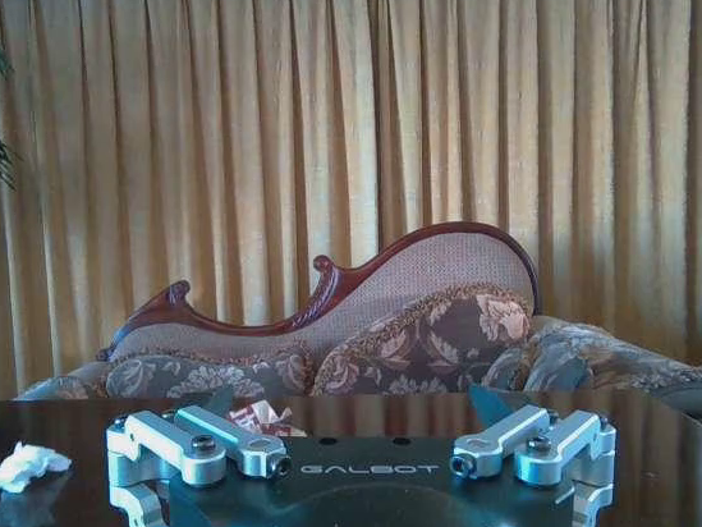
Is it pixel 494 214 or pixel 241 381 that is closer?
pixel 241 381

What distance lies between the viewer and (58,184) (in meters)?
2.450

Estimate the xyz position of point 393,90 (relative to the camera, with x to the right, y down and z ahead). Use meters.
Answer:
(0.201, -0.835, 2.447)

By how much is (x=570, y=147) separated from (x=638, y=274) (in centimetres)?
70.3

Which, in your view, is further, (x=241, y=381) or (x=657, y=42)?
(x=657, y=42)

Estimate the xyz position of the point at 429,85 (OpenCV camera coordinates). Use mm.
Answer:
(375, -863, 2462)

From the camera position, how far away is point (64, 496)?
0.457 m

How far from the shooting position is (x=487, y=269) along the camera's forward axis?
1.852 m

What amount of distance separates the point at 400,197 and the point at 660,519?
2.133 m

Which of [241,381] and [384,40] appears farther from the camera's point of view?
[384,40]

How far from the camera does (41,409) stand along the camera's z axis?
0.700 meters

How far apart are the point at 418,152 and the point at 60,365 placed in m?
2.094

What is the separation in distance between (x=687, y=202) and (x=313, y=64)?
189.6 centimetres

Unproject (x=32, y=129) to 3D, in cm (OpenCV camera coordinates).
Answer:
(-158.9, -66.9, 243.0)

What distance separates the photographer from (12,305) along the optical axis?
2.462 metres

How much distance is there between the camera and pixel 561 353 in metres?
1.174

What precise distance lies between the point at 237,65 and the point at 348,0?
0.610 m

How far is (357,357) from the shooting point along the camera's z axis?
5.390 ft

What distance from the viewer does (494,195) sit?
2.492 m

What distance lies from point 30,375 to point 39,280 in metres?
0.492

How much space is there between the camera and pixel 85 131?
2434 millimetres
